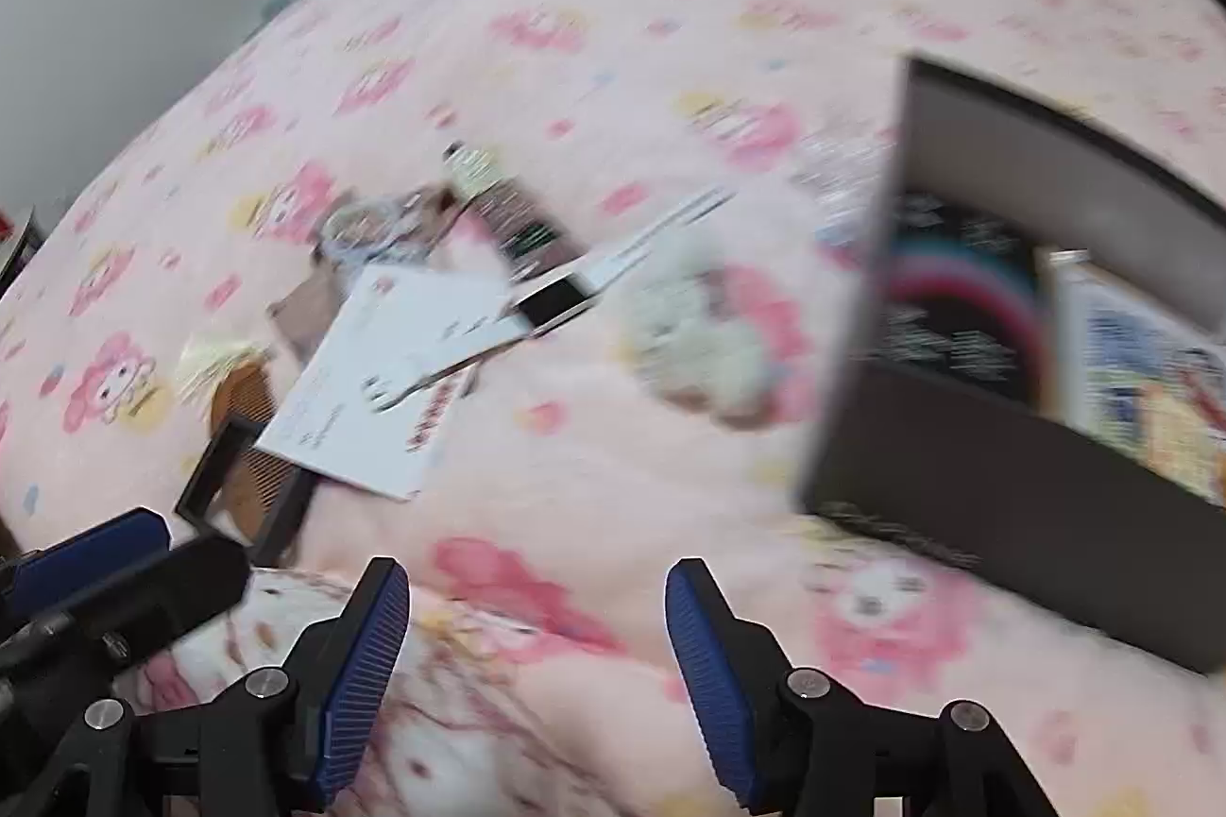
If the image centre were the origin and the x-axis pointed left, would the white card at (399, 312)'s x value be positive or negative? positive
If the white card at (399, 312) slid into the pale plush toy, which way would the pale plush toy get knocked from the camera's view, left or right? right
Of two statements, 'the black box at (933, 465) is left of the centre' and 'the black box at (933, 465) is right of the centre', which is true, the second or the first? the second
